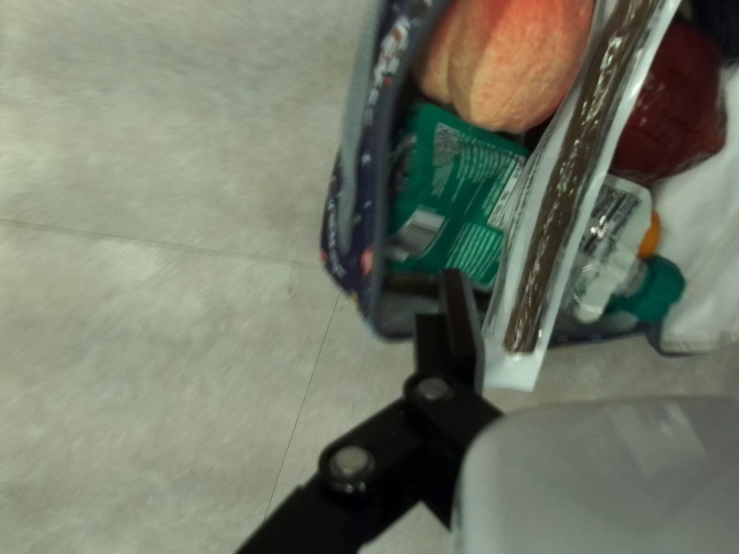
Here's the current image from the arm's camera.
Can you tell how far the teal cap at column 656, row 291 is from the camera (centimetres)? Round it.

That's 26 centimetres.

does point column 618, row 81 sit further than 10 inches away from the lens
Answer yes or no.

No.

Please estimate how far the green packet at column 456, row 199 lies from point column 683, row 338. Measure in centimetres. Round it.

Around 25 centimetres, point to point.

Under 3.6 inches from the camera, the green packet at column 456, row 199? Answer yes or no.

No.

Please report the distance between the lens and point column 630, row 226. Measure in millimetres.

Its depth is about 261 millimetres.

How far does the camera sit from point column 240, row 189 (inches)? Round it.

It's roughly 10 inches from the lens.

